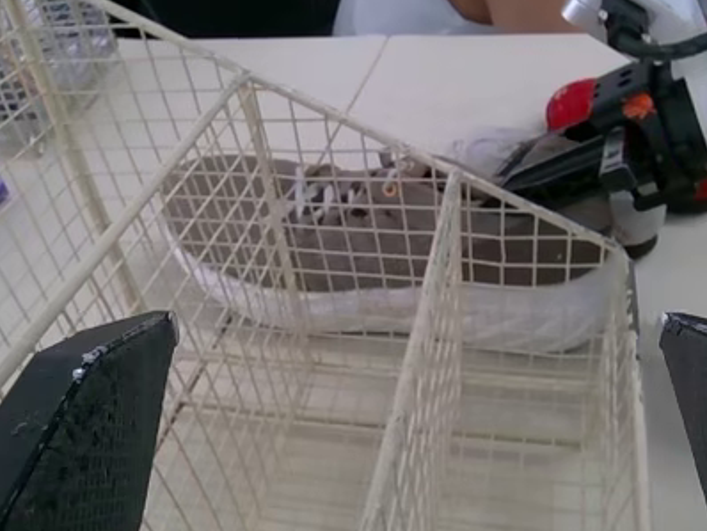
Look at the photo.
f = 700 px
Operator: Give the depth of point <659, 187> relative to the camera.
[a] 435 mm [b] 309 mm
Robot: b
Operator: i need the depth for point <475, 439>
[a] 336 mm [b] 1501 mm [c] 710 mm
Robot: a
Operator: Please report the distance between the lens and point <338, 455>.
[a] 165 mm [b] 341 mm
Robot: b
